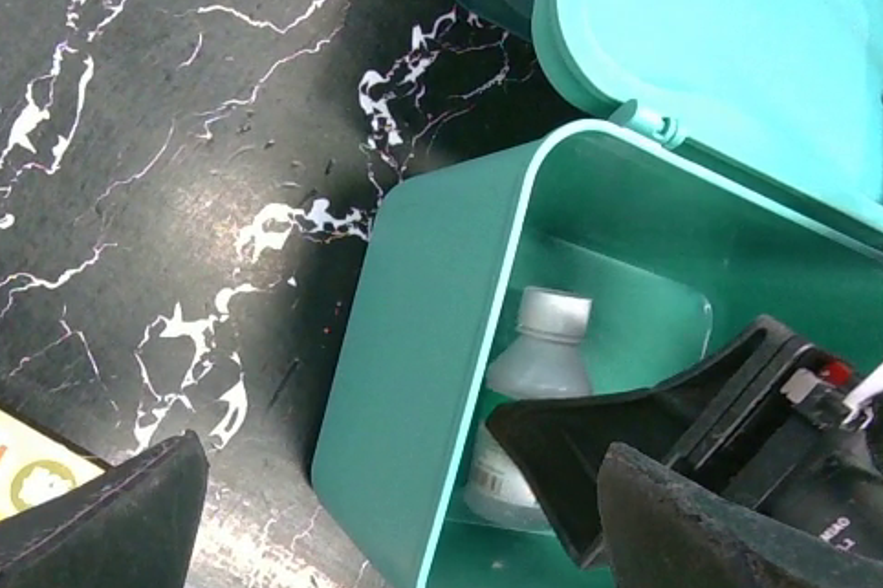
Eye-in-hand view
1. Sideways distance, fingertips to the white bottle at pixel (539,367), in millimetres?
right by 55 millimetres
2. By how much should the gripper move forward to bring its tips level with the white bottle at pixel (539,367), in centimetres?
approx. 10.8 centimetres
